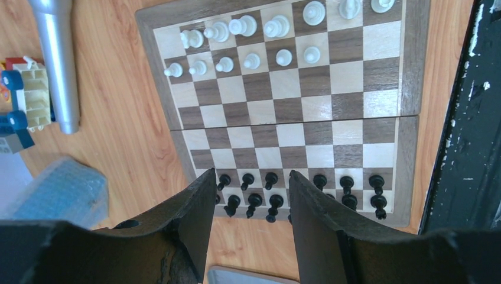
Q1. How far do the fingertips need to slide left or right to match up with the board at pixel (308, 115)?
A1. right: 5.9 centimeters

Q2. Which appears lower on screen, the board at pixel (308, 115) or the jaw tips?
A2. the jaw tips

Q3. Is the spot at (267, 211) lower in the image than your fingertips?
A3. yes

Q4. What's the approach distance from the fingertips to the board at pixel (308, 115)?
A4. 11.8 centimeters

